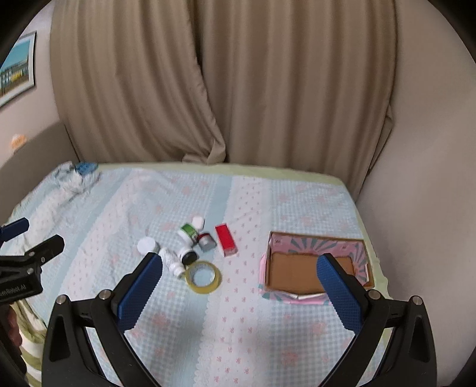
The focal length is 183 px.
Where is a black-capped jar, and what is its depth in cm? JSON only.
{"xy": [188, 256], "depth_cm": 52.8}
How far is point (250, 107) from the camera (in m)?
0.78
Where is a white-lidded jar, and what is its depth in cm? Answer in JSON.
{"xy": [146, 245], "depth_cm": 55.1}
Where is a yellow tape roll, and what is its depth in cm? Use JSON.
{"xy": [204, 277], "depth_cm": 50.9}
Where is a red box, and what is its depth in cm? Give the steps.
Location: (225, 240)
Edges: (220, 224), (231, 255)
Size in the image = sqrt((231 - 220)^2 + (255 - 224)^2) = 33 px
True size ≈ 11.0 cm
Distance = focal length * true size / size in the image = 183 * 11.0 / 33 = 61.0 cm
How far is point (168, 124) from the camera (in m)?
0.85
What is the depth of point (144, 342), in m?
0.34
